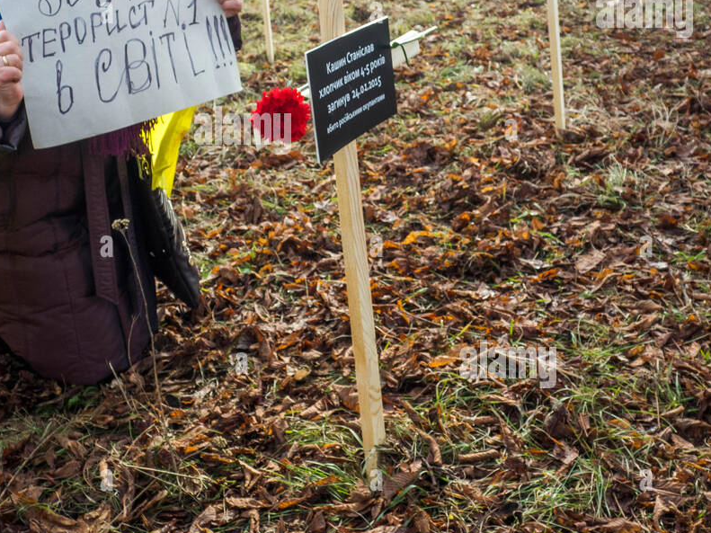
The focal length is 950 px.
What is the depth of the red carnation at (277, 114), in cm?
213.3
